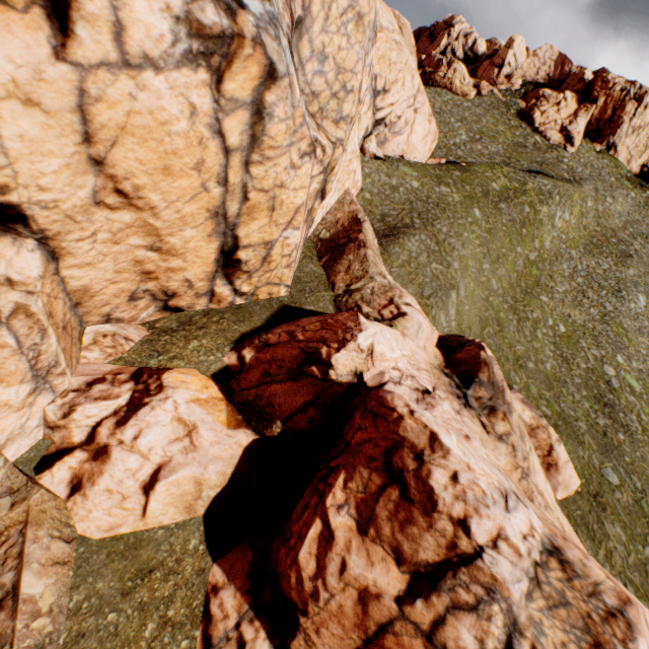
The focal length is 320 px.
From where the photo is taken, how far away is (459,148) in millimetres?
50281

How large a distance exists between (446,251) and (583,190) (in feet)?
139

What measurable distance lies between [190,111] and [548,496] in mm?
22662

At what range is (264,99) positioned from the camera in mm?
10148

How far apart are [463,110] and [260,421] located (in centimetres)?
6588

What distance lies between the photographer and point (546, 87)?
66812 mm

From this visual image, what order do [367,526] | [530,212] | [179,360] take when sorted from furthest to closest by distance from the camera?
[530,212] → [179,360] → [367,526]

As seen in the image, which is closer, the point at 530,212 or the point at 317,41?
the point at 317,41

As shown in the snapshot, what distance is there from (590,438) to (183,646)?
95.1 feet

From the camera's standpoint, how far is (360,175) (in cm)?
2686

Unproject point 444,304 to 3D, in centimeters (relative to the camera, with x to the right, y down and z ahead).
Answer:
(899, -148, 2427)

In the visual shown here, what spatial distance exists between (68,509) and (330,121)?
1693 centimetres

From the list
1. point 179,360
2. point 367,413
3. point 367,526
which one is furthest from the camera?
point 179,360

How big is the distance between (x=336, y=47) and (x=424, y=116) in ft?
84.2

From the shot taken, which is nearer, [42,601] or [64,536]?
[42,601]

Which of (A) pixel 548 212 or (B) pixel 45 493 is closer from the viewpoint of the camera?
(B) pixel 45 493

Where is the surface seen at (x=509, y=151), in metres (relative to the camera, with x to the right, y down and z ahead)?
(30.92, -28.89, 54.22)

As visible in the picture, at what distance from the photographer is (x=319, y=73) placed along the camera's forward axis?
12.7 m

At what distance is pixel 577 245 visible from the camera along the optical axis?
4181 centimetres

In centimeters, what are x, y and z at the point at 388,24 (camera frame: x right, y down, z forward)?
(488, -2273, 2461)

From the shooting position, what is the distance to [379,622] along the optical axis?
29.2 feet

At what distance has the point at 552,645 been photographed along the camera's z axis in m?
8.72

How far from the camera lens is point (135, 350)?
1373 cm
